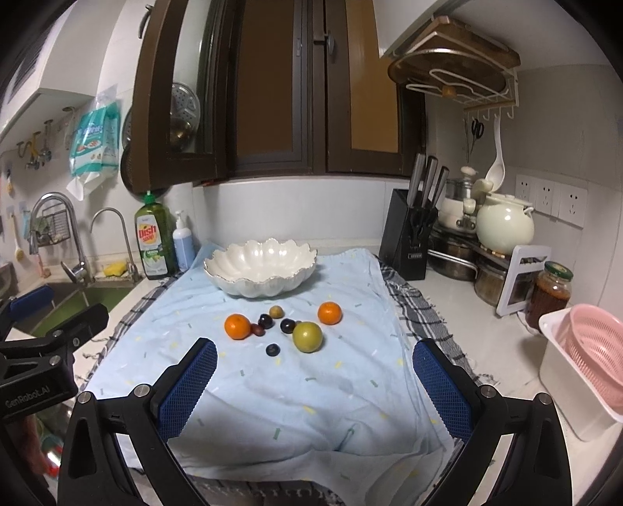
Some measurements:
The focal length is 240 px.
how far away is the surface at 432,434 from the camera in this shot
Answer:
20.5 centimetres.
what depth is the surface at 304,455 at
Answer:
19.8 centimetres.
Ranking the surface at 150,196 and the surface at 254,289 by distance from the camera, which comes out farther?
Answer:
The surface at 150,196.
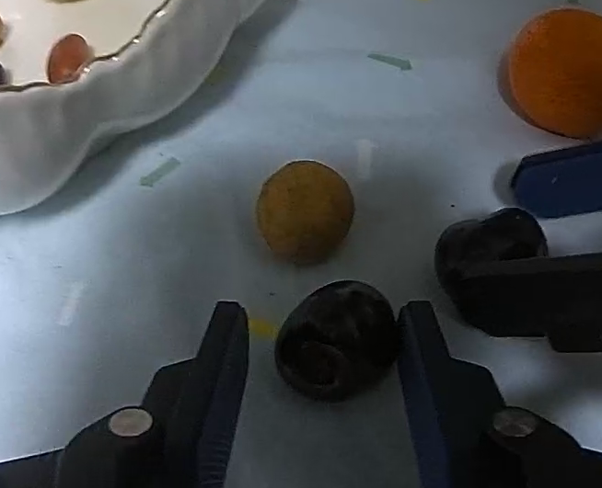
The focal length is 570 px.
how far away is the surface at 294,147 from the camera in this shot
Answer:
17.5 centimetres.
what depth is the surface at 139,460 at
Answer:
7.6 centimetres.
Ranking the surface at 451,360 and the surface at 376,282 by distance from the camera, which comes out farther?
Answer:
The surface at 376,282.
